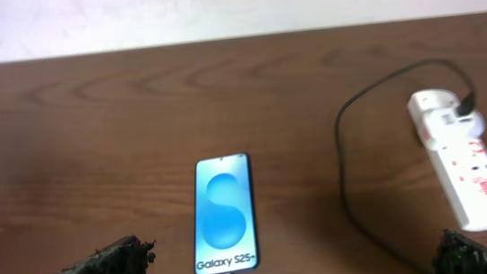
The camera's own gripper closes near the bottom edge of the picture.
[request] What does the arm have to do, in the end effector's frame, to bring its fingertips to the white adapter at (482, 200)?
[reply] right 9.0 inches, then down 4.5 inches, then forward 8.5 inches
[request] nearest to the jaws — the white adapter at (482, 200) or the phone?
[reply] the phone
